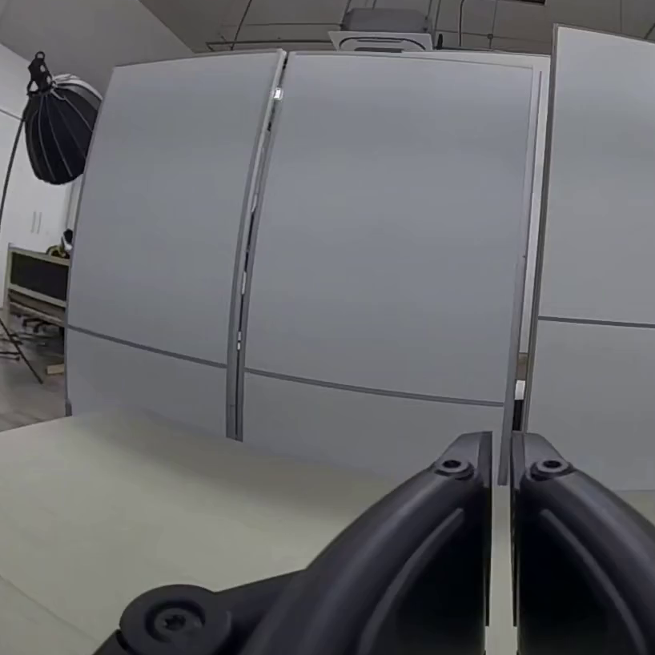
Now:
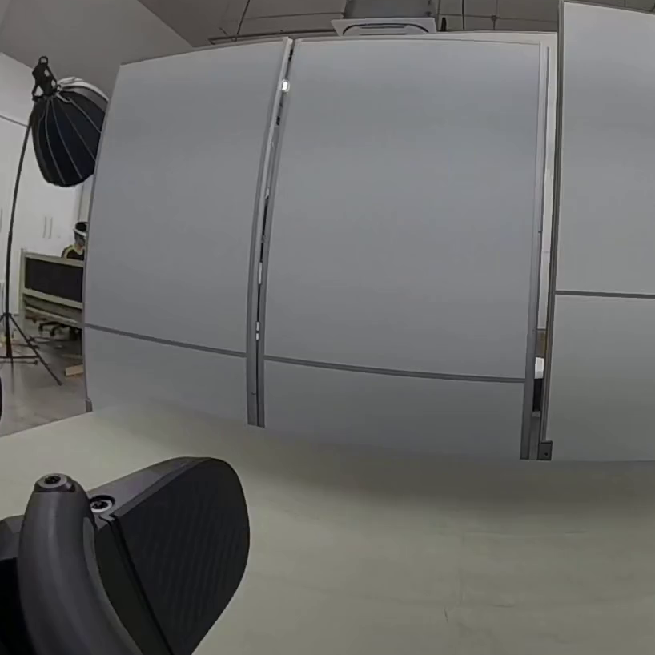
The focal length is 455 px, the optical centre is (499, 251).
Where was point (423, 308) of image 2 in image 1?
[406, 328]
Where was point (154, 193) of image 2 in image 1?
[141, 198]
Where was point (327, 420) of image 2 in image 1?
[305, 435]
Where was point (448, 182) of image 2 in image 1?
[435, 202]
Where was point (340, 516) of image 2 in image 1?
[313, 535]
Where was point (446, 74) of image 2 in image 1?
[438, 94]
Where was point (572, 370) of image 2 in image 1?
[553, 396]
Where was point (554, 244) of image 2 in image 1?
[539, 268]
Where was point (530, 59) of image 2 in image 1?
[522, 82]
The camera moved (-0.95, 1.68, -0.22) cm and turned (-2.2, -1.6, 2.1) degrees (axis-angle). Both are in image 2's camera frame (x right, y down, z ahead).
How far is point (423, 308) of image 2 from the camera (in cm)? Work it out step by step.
In image 1: (406, 328)
Lens distortion: small
Corrected for the turn = (406, 328) rotated by (2.2, 1.6, -2.1) degrees = (422, 313)
Disparity in y = 313 − 308 = 5 px, too small to triangulate
Depth by eye ≈ 151.0 cm
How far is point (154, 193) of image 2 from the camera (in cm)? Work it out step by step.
In image 1: (141, 198)
Lens distortion: too large to triangulate
Depth by eye ≈ 151.0 cm
